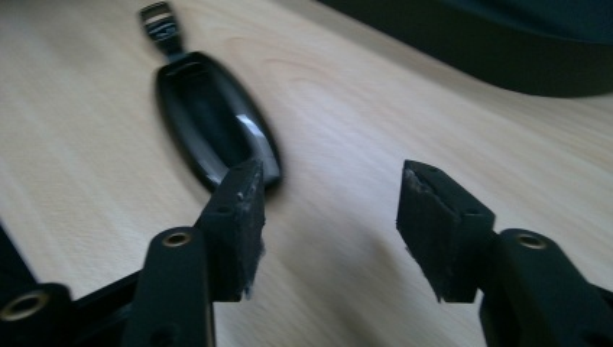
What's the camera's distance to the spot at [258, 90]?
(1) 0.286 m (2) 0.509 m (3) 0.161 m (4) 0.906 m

3

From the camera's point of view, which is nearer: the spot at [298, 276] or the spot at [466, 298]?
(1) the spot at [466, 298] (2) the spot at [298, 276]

1

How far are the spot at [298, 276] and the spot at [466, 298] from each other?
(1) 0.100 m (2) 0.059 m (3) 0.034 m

2

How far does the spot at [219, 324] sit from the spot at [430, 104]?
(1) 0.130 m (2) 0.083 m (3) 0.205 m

1

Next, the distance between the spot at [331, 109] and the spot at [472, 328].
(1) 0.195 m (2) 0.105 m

2

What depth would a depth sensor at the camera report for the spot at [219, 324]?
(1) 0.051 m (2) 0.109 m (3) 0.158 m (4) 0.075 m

2

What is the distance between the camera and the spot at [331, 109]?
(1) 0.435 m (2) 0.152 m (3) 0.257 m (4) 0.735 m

2

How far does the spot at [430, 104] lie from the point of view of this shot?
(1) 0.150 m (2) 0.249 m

1

